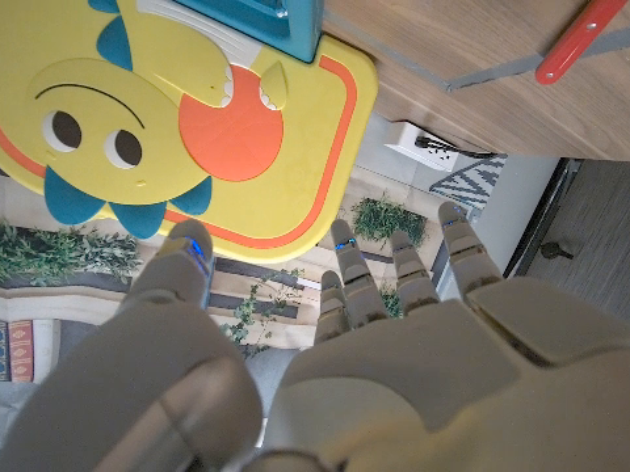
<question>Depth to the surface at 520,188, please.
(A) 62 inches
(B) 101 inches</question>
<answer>A</answer>
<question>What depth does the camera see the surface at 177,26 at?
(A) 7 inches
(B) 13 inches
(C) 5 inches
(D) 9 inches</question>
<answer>B</answer>
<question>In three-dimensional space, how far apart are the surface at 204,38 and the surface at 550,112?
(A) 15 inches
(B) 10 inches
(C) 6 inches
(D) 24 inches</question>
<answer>A</answer>
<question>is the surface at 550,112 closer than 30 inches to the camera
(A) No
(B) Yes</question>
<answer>B</answer>
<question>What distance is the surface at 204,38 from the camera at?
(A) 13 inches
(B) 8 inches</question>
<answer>A</answer>
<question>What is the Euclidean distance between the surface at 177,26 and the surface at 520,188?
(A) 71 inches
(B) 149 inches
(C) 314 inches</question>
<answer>A</answer>
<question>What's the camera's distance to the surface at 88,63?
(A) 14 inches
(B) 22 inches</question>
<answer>A</answer>
